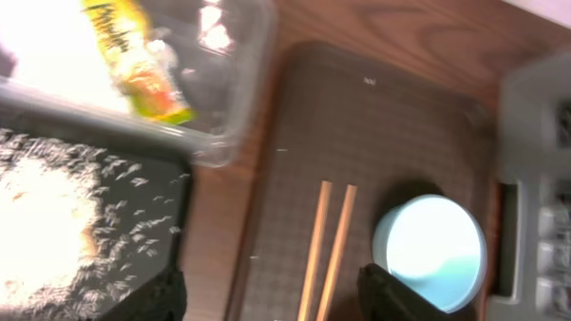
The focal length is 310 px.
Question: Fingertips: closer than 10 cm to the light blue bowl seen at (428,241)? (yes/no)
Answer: No

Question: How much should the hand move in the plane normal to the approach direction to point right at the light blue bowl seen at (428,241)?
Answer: Right: 18.6 cm / down: 15.9 cm

